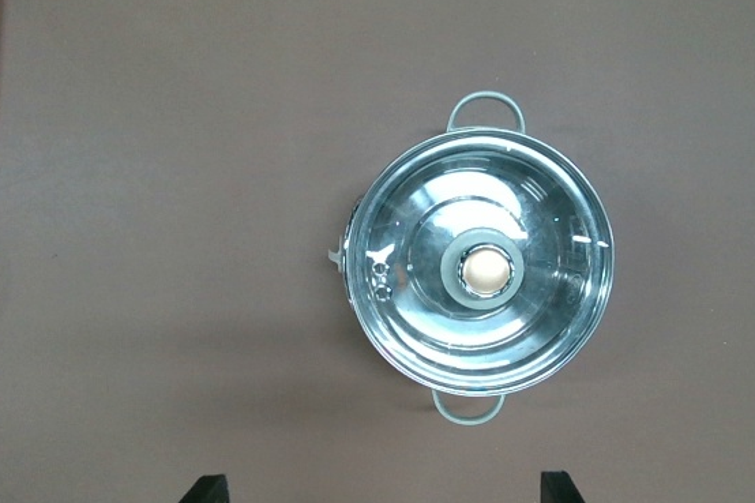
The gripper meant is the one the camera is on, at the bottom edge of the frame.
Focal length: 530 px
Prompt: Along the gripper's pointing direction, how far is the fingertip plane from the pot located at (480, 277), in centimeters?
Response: 27.2 centimeters

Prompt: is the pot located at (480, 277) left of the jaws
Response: no

